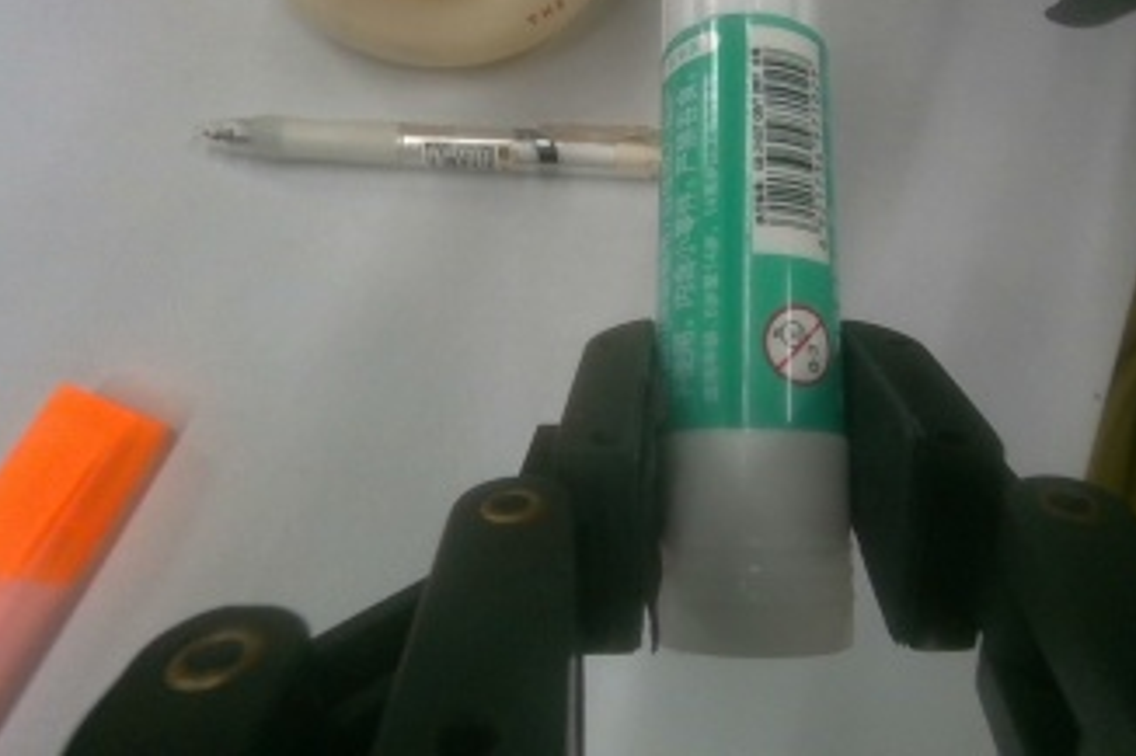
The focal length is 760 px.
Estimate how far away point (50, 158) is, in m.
0.200
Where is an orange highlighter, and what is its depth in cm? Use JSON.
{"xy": [33, 538], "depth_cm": 16.3}
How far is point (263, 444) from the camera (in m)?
0.186
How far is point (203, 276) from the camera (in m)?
0.196
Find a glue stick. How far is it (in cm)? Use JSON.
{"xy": [754, 541], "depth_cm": 7.9}
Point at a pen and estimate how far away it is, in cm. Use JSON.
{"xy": [559, 148], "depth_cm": 20.7}
